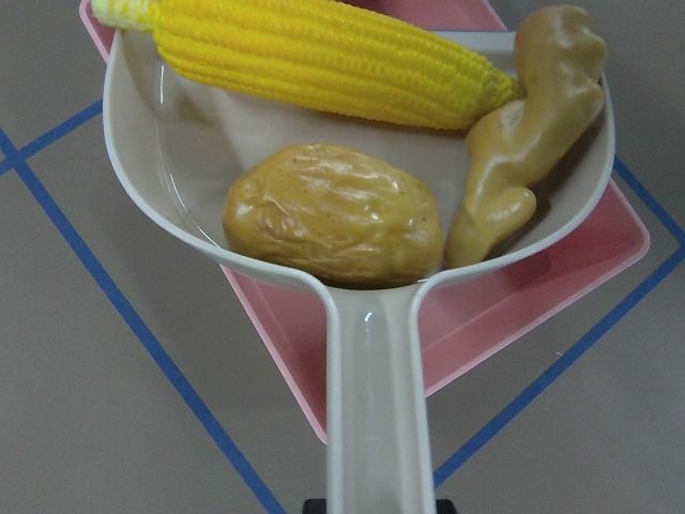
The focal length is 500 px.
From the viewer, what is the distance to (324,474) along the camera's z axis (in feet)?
1.20

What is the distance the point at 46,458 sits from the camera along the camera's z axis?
13.84 inches

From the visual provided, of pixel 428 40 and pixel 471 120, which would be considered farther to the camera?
pixel 471 120

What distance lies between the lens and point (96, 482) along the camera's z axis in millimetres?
352

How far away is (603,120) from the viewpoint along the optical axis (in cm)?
21.7

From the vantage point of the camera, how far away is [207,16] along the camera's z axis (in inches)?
7.64

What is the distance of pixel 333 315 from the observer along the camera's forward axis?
156 mm

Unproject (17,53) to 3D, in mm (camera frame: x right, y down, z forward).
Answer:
(-266, -169, 404)

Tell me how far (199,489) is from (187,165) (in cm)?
24.5

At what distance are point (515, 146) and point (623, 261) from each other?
15.3cm

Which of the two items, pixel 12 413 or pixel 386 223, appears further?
pixel 12 413

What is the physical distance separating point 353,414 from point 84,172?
33.9cm

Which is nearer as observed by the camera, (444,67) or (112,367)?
(444,67)

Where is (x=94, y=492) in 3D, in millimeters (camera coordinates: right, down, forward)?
(-175, 164, 350)

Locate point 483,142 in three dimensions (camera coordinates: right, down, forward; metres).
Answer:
(0.061, -0.051, 0.218)

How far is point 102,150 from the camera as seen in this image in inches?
15.56

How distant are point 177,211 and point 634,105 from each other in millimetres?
419

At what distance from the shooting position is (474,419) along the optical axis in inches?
14.98

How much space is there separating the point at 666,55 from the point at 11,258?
58.6 cm

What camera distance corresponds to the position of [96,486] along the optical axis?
13.82 inches

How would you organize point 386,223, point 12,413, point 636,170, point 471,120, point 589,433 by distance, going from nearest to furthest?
1. point 386,223
2. point 471,120
3. point 12,413
4. point 589,433
5. point 636,170

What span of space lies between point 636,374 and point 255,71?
0.37m

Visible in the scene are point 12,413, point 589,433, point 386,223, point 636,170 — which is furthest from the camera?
point 636,170
